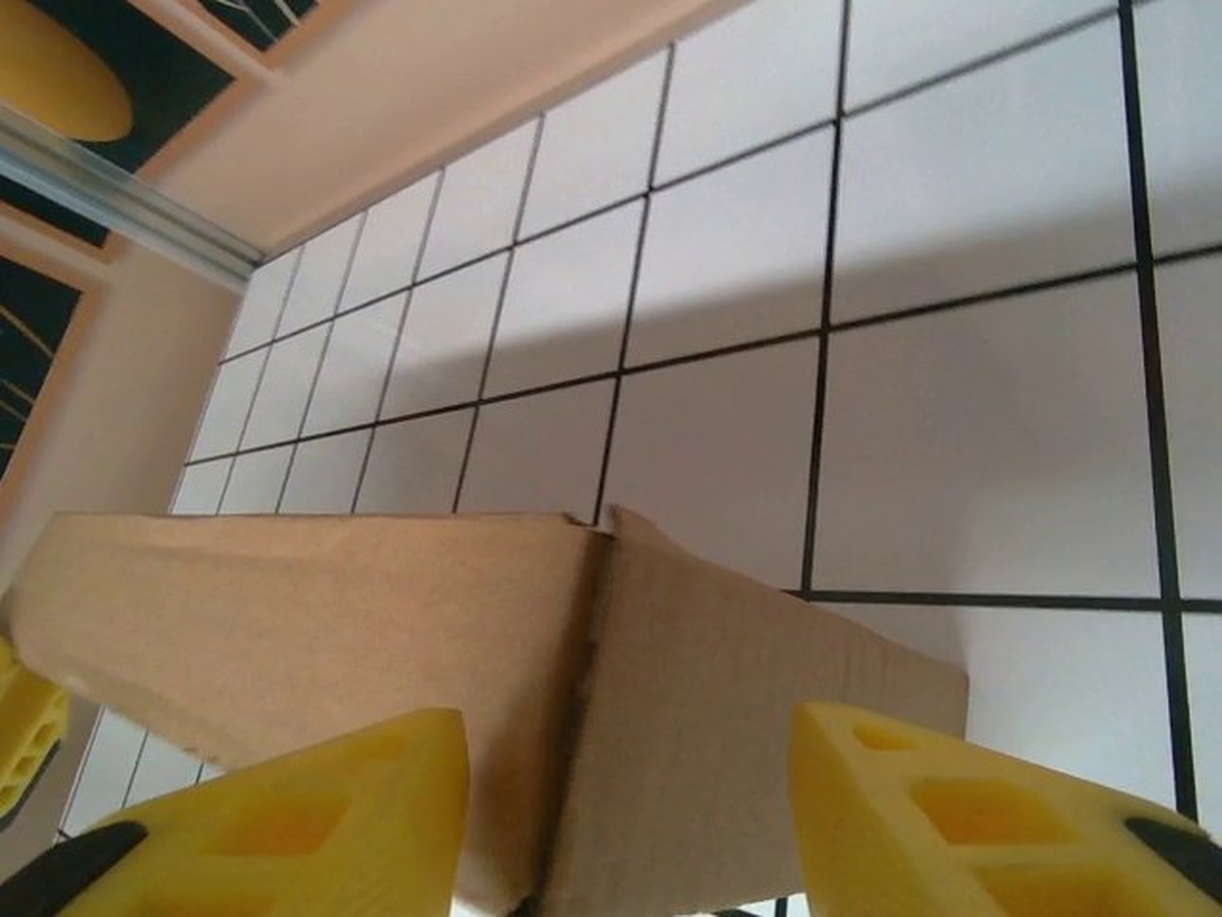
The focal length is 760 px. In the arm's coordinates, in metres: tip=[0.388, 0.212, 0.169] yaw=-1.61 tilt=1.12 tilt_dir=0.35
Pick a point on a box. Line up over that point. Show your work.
Box: pixel (625, 677)
Going straight down, the gripper lands at: (991, 815)
Error right in the image ≈ -0.003 m
Error up in the image ≈ 0.009 m
Image right, in the arm's axes = (cos(yaw), sin(yaw)) = (cos(-1.61), sin(-1.61)) = (-0.039, -0.999)
Image up, in the arm's axes = (-sin(yaw), cos(yaw)) = (0.999, -0.039)
Move = error right · image right + error up · image up = -0.003 · (-0.039, -0.999) + 0.009 · (0.999, -0.039) = (0.009, 0.003) m
Goal = tip + move = (0.388, 0.212) + (0.009, 0.003) = (0.397, 0.215) m
Distance to move = √(0.009² + 0.003²) = 0.009 m
Lined up before the move (within 0.02 m)? 0.009 < 0.02, so yes
